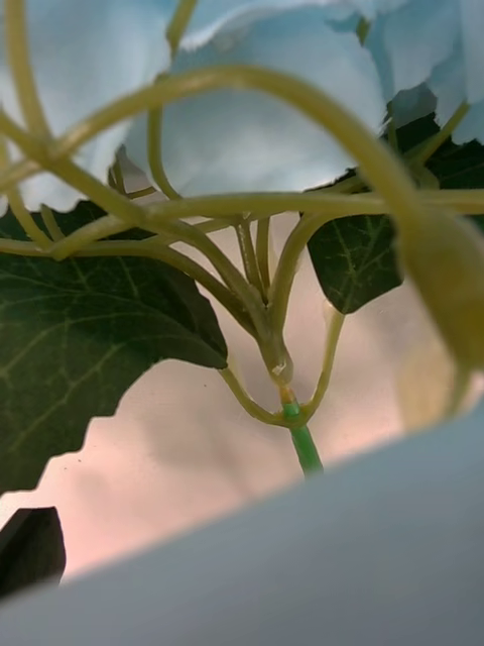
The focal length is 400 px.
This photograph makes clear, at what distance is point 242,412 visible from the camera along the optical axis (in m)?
0.122

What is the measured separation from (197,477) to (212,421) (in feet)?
0.081

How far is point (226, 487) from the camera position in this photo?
0.134 metres

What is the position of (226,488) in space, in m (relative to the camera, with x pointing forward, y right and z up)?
(0.134, -0.005, -0.056)

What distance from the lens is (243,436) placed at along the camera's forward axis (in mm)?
125

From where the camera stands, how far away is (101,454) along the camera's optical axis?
0.427 feet

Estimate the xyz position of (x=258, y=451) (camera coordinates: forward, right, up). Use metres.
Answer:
(0.127, 0.006, -0.041)

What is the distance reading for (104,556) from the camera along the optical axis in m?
0.153

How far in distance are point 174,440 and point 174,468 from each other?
12mm

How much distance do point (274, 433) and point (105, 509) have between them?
0.069 meters

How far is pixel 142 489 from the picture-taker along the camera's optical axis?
0.136 meters

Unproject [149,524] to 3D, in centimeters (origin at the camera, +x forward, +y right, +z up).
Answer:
(14.4, -3.3, -7.4)

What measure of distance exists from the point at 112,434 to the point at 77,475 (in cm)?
2.4

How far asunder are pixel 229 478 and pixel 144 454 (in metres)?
0.029

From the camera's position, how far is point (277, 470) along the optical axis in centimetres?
13.1

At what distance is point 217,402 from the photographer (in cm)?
11.9

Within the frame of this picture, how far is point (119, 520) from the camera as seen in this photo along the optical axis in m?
0.144
